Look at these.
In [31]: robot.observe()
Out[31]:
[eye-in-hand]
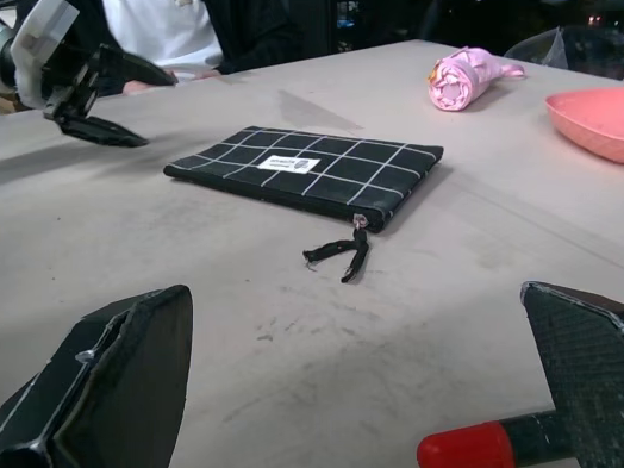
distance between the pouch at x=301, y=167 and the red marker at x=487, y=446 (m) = 0.270
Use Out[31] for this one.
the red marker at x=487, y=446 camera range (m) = 0.175
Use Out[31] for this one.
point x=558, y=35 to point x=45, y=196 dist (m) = 1.036
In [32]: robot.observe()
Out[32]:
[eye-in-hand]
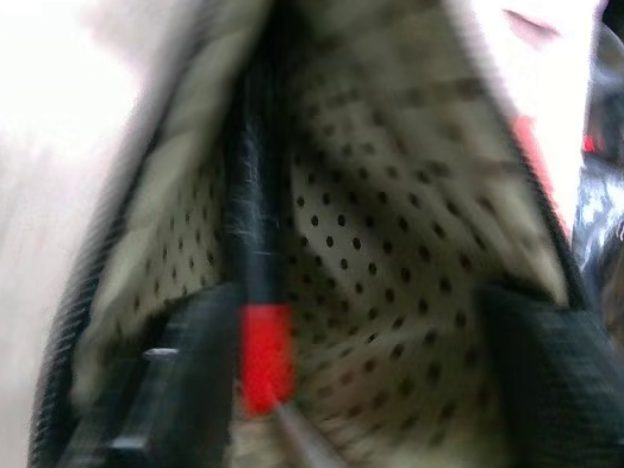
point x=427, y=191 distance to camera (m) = 0.100
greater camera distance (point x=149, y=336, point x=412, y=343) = point x=412, y=343
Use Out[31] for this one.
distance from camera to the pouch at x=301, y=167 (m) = 0.397
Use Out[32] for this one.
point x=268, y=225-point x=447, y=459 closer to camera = point x=447, y=459
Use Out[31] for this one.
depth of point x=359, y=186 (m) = 0.358
